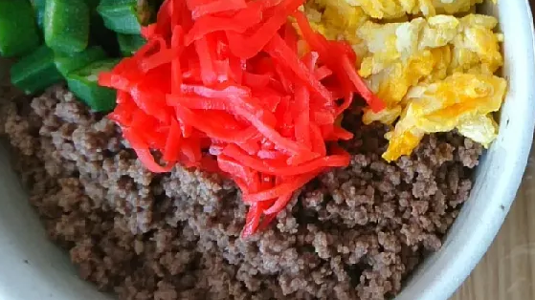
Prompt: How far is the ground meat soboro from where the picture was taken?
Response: Approximately 32.2 centimeters.

